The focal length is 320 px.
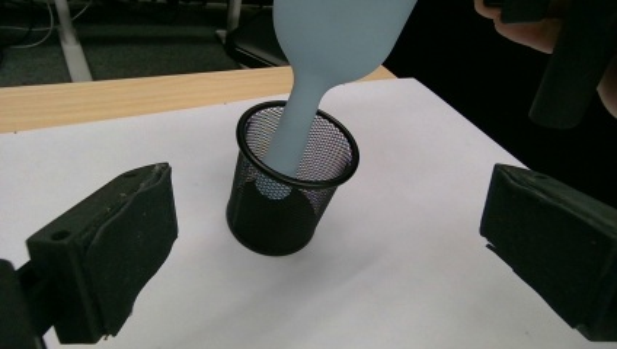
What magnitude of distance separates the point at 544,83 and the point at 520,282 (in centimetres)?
24.7

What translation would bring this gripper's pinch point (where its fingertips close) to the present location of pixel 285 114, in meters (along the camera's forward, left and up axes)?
(0.097, 0.025, 0.046)

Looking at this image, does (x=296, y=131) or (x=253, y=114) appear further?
(x=253, y=114)

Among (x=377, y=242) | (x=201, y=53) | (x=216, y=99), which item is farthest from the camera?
(x=201, y=53)

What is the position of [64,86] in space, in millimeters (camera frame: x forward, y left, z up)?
(358, 277, 100)

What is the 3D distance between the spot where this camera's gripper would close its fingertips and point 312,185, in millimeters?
86

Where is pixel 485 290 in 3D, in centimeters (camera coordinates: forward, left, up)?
(30.8, -17.6, -11.5)

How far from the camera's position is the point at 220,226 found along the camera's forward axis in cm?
27.1

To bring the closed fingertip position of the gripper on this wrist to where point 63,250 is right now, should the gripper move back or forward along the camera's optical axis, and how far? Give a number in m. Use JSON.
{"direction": "back", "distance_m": 0.059}

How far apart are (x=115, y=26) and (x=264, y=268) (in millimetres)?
1808

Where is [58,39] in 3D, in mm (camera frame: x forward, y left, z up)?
(1375, 1092, 590)

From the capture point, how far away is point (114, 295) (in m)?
0.063

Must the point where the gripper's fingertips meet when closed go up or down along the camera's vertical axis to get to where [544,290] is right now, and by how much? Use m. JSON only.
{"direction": "down", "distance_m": 0.021}

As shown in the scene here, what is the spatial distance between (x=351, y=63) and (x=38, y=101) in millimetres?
349

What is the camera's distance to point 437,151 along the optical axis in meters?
0.452

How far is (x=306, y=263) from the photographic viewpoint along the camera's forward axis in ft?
0.887

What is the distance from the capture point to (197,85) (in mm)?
431

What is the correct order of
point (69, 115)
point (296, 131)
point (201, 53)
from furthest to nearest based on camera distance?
point (201, 53) > point (69, 115) > point (296, 131)

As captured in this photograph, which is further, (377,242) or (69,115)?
(69,115)

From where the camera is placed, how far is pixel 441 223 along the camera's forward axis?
13.96 inches

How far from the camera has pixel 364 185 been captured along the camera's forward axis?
35.9 cm

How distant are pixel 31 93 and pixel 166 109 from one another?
5.30 inches

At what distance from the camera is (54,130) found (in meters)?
0.288

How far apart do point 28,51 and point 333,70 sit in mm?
1641

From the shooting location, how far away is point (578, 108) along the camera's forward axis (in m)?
0.164

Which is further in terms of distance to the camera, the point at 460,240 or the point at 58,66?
the point at 58,66

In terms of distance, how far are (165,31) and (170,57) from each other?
0.856 feet
